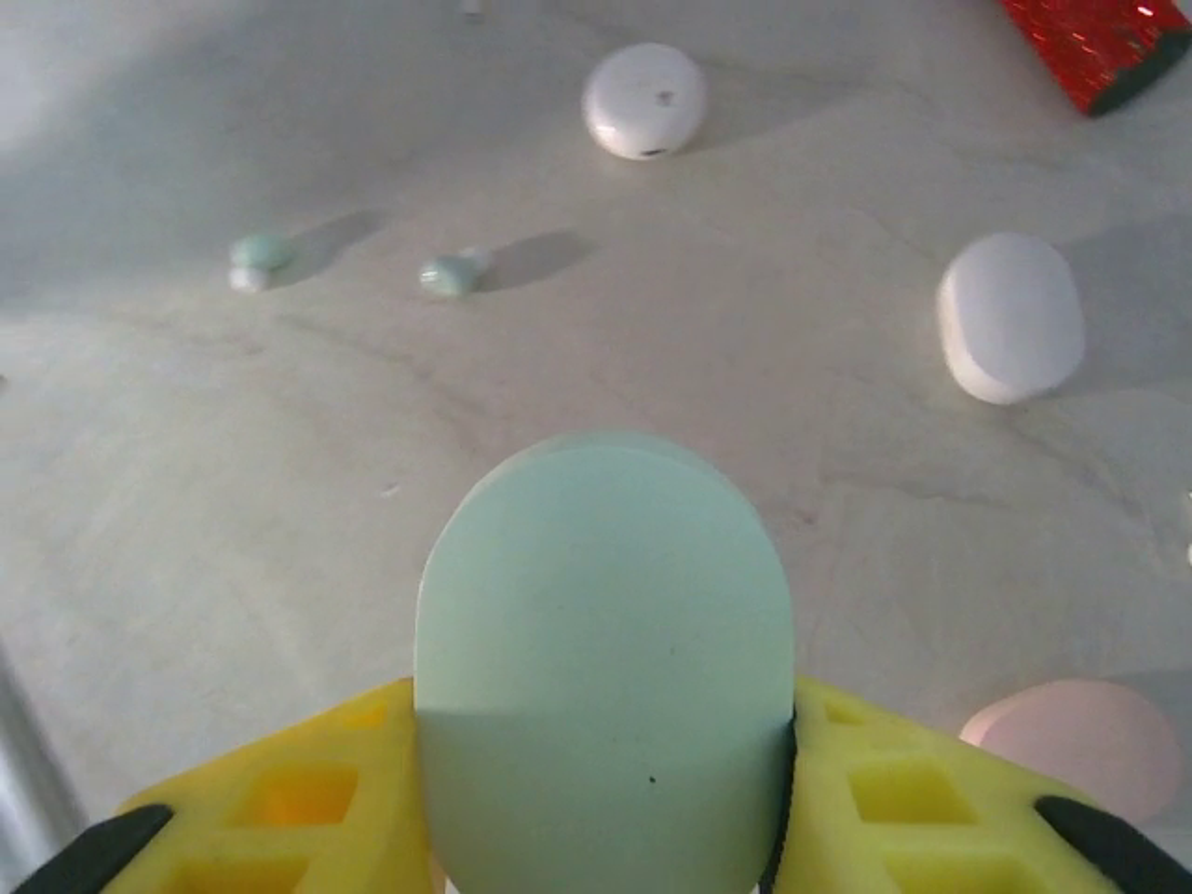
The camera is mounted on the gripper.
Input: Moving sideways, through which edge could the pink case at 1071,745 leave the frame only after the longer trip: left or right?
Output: left
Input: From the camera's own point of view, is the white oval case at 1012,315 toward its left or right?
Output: right
